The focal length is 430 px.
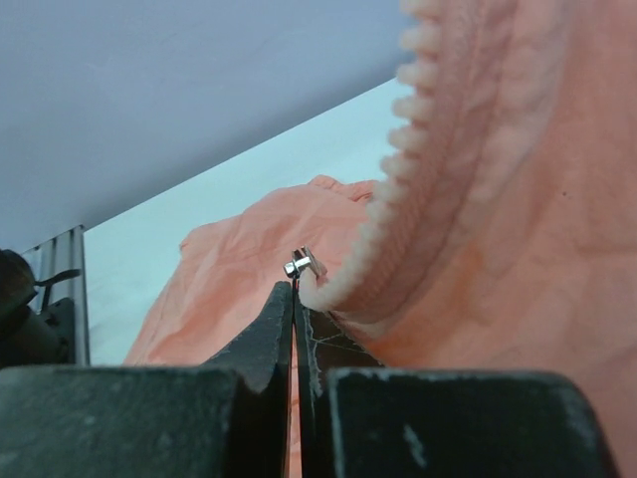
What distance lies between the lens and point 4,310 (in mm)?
372

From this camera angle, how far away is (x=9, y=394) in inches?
1.25

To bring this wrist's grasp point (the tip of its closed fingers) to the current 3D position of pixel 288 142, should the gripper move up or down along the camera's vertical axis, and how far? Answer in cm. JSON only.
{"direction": "up", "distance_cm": 17.6}

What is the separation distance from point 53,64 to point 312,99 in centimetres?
41.5

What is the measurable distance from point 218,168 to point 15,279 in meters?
0.379

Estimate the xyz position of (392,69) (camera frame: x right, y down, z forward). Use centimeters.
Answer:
(14.2, -32.8, 83.7)

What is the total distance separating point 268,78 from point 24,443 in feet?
2.511

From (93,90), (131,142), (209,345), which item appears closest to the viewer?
(209,345)

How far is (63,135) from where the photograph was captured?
0.630m

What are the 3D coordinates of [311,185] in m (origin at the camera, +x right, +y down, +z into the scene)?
(-0.008, -0.053, 0.429)

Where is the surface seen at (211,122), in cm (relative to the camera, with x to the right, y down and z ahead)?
(-18.3, -19.7, 72.4)

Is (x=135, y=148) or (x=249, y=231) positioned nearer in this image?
(x=249, y=231)

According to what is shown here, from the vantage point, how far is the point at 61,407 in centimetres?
3.1

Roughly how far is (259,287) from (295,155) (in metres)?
0.320

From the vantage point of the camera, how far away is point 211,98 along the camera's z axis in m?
0.706

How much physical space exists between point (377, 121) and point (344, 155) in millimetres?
100

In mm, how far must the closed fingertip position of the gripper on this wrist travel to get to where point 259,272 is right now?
261

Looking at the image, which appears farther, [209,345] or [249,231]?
[249,231]

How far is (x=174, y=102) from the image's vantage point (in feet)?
2.236

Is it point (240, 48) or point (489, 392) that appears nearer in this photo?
point (489, 392)

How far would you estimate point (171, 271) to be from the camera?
0.515 meters

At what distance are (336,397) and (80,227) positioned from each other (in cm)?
76.4

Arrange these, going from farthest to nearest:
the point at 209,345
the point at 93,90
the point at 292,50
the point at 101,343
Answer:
the point at 292,50 > the point at 93,90 > the point at 101,343 > the point at 209,345

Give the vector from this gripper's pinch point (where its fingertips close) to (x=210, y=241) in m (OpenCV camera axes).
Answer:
(-0.109, -0.015, 0.311)

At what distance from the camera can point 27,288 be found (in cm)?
39.1

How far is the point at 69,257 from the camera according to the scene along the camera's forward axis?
24.21 inches

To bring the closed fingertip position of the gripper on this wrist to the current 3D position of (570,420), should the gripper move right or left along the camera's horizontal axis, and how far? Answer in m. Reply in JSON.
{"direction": "right", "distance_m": 0.027}
